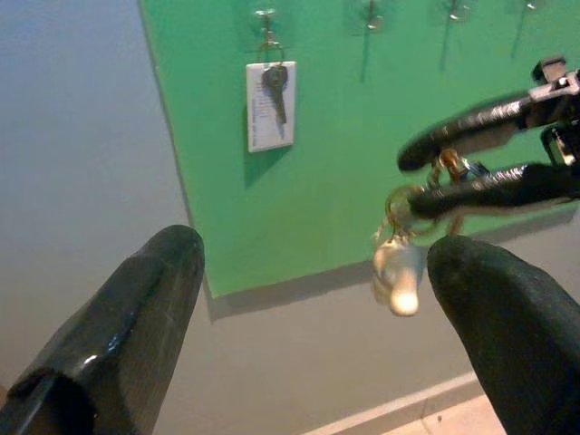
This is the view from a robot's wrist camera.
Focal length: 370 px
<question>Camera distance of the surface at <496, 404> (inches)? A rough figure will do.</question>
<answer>3 inches or so.</answer>
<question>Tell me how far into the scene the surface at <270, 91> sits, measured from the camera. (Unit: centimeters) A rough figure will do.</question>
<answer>About 36 centimeters.</answer>
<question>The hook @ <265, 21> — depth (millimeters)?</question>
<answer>Maybe 330 millimeters.</answer>
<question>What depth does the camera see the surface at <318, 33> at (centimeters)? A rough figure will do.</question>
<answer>It's roughly 35 centimeters from the lens.</answer>
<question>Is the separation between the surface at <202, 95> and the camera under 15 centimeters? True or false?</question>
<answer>False.</answer>
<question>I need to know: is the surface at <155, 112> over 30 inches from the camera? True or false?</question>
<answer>False.</answer>
